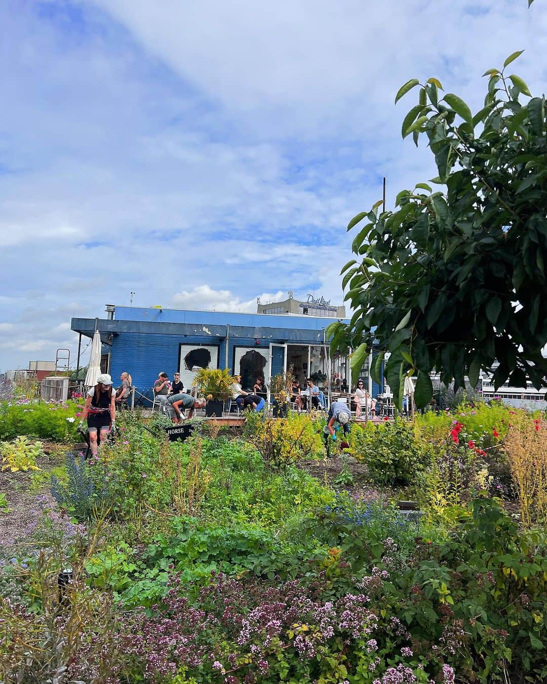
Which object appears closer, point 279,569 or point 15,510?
point 279,569

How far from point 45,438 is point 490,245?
1012 centimetres

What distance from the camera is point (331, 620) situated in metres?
2.42

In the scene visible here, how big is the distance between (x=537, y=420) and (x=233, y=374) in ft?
43.0

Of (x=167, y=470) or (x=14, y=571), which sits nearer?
(x=14, y=571)

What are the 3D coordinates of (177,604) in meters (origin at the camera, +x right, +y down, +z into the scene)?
(-0.48, 1.31, 2.70)

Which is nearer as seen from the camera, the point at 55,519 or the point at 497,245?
the point at 497,245

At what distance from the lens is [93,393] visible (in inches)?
329

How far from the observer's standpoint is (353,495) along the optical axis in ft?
20.9

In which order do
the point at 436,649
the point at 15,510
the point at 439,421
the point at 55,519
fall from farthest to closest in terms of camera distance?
the point at 439,421 → the point at 15,510 → the point at 55,519 → the point at 436,649

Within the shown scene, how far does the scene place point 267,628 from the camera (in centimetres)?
234

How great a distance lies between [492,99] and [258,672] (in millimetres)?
2494

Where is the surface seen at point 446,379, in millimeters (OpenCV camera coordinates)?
(710, 154, 2215)

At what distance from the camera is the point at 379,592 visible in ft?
8.48

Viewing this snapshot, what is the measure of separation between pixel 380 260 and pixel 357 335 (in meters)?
0.33

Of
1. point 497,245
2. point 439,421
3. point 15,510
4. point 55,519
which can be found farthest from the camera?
point 439,421

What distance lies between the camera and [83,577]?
2.82 meters

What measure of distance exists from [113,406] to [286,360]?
43.2 ft

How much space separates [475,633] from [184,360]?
718 inches

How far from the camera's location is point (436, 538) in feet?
12.3

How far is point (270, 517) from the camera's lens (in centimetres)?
479

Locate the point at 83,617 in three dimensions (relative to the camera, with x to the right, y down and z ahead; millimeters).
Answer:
(-805, 1164, 2285)

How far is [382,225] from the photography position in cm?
216
